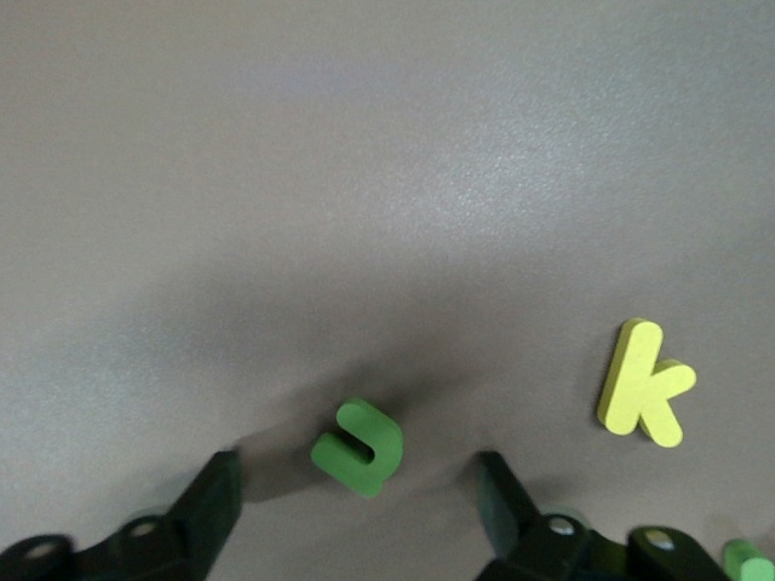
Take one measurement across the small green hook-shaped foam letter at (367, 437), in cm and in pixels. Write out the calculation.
True span ~ 2.5 cm
Edges: (339, 480), (384, 414)
Span in the image = sqrt((384 - 339)**2 + (480 - 414)**2) = 80 px
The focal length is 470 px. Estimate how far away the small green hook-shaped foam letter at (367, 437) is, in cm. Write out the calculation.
Distance from the camera = focal length * true span / span in the image = 470 * 2.5 / 80 = 14.7 cm
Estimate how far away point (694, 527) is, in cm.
14.2
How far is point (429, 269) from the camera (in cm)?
14.1
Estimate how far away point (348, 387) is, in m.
0.146
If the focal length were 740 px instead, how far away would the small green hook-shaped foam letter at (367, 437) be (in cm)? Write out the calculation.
Distance from the camera = focal length * true span / span in the image = 740 * 2.5 / 80 = 23.1 cm
